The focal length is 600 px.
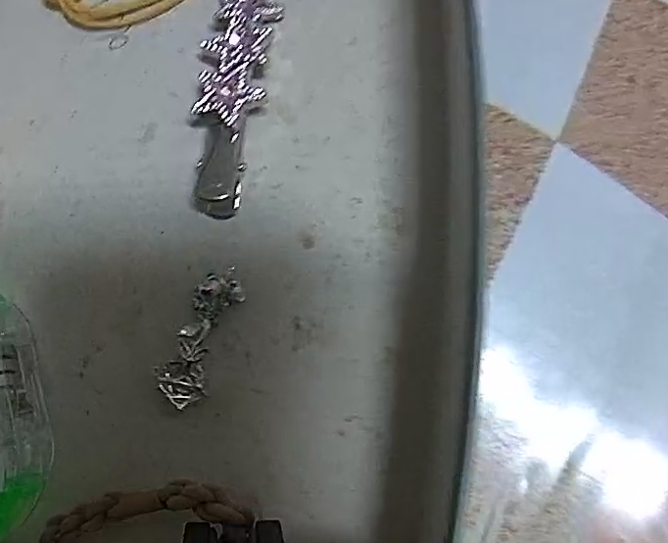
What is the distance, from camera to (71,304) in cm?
13.5

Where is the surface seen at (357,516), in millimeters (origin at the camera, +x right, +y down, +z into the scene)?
(6, 53, 126)

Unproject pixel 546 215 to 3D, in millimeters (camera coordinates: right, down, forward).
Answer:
(51, -15, 140)

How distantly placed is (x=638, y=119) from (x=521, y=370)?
0.07 m

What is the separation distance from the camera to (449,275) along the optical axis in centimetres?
13.2

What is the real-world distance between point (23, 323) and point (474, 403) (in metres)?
0.11

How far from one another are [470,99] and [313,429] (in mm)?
77

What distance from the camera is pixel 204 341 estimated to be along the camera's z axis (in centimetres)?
13.3

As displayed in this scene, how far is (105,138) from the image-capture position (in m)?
0.14

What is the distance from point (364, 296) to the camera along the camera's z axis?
134 millimetres

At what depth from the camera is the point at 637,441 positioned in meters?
0.13

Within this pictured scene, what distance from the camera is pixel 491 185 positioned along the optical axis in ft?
0.46

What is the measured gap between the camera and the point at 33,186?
0.14 meters

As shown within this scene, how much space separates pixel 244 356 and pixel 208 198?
0.04m

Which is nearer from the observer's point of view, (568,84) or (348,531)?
(348,531)

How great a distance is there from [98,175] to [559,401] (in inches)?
4.83

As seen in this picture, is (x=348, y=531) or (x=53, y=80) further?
(x=53, y=80)

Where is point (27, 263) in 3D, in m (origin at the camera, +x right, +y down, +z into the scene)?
(-0.076, -0.004, 0.138)

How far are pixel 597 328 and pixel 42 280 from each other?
13.5cm

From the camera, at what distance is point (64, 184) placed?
0.461 ft
